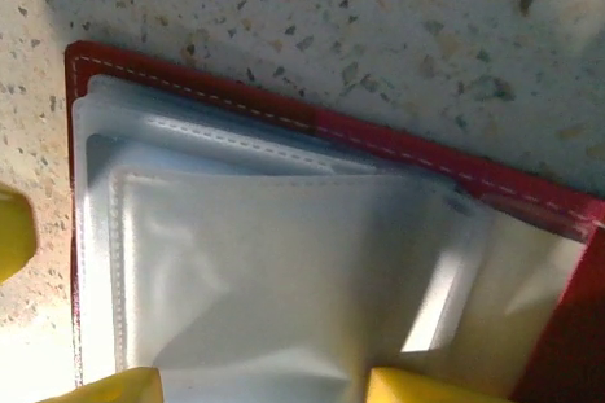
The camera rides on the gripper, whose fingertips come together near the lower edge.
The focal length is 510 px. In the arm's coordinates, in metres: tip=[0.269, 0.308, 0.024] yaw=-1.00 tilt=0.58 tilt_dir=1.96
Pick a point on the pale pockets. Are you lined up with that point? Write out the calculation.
Pale pockets: pixel (270, 277)
Going straight down, the gripper lands at: (290, 366)
Error right in the image ≈ -0.005 m
Error up in the image ≈ 0.019 m
Image right, in the arm's axes = (cos(yaw), sin(yaw)) = (cos(-1.00), sin(-1.00)) = (0.540, -0.841)
Image up, in the arm's axes = (-sin(yaw), cos(yaw)) = (0.841, 0.540)
Move = error right · image right + error up · image up = -0.005 · (0.540, -0.841) + 0.019 · (0.841, 0.540) = (0.013, 0.014) m
New position = tip + move = (0.269, 0.308) + (0.013, 0.014) = (0.282, 0.322) m
Length of the move = √(0.013² + 0.014²) = 0.019 m
Lined up (within 0.02 m)? 0.019 < 0.02, so yes
